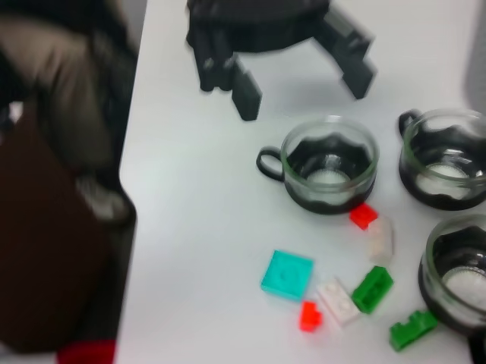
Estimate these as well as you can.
If a claw at its widest opening fit the cup with no room to spare, could it pick up the teal block at [285, 280]?
Yes
Hooking the cup and towing it rightward across the picture would take it which way, toward the centre or away from the centre?
Away from the centre
Of the two upright gridlines in a rule-of-thirds overlay, which one, left or right, is more distant from the cup?
Left
Would a computed width ratio of the cup over the teal block at [285, 280] above one be a mistake?
No
